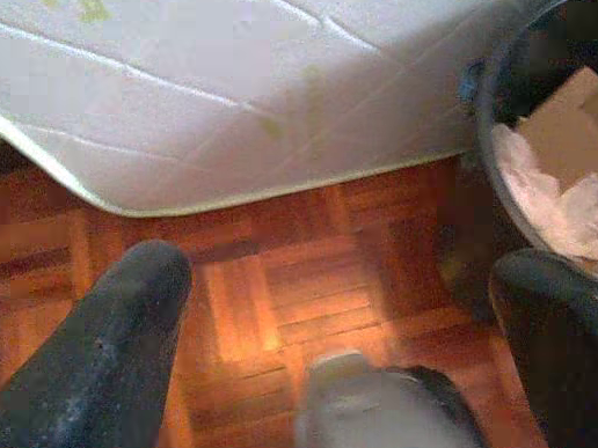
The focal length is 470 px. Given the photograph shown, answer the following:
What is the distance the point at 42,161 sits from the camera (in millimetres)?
468

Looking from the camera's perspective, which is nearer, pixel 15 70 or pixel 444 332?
pixel 15 70

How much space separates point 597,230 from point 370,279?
25.8 centimetres

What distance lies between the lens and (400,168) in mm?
642

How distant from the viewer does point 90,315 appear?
0.222 feet

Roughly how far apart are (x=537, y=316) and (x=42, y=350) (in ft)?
0.256

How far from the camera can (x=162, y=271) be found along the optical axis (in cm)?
8.6

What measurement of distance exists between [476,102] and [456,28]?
119mm

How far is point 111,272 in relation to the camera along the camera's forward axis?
81 mm

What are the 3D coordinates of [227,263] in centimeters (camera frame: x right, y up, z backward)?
(-9.4, -5.3, -62.9)

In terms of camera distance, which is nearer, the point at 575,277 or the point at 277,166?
the point at 575,277

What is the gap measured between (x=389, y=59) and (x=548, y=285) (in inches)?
15.72

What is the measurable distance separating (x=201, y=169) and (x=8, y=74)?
225 mm

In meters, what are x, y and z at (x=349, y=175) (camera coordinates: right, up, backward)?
(0.069, 0.066, -0.645)

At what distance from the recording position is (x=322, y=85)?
45.6 cm

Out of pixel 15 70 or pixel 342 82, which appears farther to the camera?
pixel 342 82

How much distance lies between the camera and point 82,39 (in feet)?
1.129

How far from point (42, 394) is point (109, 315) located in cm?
1.4

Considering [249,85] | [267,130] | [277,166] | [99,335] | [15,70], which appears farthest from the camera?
[277,166]

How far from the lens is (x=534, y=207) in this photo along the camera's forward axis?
0.460 meters

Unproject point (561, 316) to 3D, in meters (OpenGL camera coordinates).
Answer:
(0.041, -0.015, -0.072)

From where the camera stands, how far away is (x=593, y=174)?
465 mm

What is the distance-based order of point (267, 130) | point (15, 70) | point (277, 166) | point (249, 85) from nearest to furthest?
point (15, 70) < point (249, 85) < point (267, 130) < point (277, 166)
